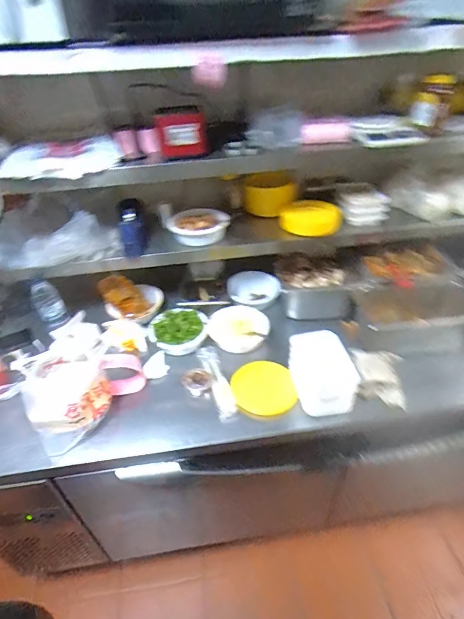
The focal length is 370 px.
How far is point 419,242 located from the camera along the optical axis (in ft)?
3.961

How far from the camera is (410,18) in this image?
2.805 feet

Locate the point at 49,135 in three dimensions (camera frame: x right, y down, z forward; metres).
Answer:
(-0.635, -0.606, 1.279)

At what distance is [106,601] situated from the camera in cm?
128.6

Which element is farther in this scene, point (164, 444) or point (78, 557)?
point (78, 557)

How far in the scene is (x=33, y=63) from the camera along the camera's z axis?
2.502 ft

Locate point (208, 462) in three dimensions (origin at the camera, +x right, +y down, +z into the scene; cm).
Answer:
(-5.5, 36.6, 87.9)

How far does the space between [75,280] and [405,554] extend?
146.3 cm

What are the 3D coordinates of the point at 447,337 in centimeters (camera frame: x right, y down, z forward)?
(58.8, 7.7, 100.3)

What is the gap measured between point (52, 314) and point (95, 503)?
55.6 centimetres

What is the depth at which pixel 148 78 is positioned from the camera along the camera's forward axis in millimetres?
959

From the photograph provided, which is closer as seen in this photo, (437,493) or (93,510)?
(93,510)

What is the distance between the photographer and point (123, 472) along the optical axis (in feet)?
2.857

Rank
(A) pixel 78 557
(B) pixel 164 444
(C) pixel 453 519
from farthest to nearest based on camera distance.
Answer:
1. (C) pixel 453 519
2. (A) pixel 78 557
3. (B) pixel 164 444

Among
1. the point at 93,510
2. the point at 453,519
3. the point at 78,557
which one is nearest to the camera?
the point at 93,510

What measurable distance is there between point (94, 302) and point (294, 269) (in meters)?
0.672

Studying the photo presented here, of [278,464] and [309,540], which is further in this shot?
[309,540]

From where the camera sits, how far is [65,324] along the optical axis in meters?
1.092

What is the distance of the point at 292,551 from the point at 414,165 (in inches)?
56.24

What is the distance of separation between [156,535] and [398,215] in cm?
134.8

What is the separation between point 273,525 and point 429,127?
4.574 feet

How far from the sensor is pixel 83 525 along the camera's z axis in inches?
41.70

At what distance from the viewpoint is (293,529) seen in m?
1.358
